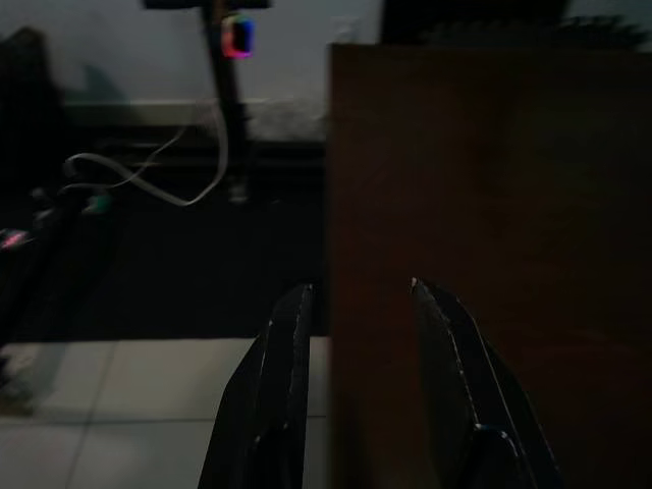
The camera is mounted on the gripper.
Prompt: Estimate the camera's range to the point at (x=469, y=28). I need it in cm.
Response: Somewhere near 104.9 centimetres.

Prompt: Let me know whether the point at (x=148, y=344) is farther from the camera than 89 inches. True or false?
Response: false

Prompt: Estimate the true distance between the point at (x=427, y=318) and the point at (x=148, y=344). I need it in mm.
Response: About 934 millimetres, straight-line.

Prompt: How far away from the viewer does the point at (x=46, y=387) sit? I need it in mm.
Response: Depth: 856 millimetres.

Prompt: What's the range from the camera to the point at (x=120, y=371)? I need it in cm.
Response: About 87.1 centimetres.

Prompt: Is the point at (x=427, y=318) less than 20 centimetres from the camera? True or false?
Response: true

